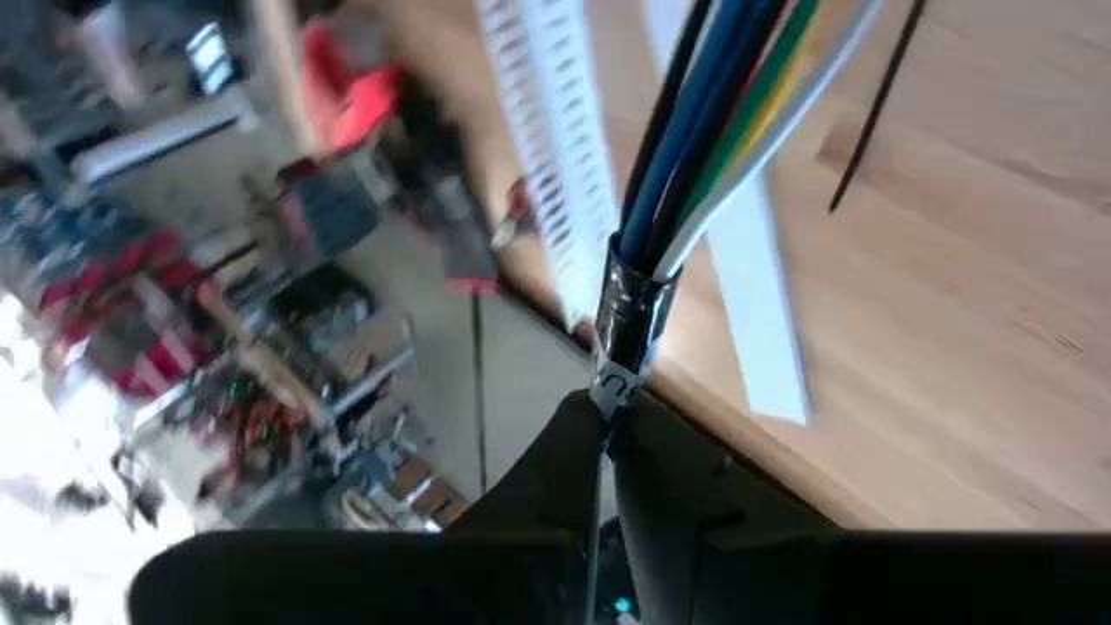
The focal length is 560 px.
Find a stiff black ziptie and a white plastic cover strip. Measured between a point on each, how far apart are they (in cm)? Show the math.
Stiff black ziptie: at (865, 131), depth ≈ 31.3 cm
White plastic cover strip: at (533, 28), depth ≈ 36.7 cm
Difference across the image ≈ 20.7 cm
Depth difference = 36.7 − 31.3 = 5.4 cm
Distance = √(difference across the image² + depth difference²) = √(20.7² + 5.4²) = 21.4 cm
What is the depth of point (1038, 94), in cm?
25.4
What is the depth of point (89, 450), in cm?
352.3
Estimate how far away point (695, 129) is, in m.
0.073
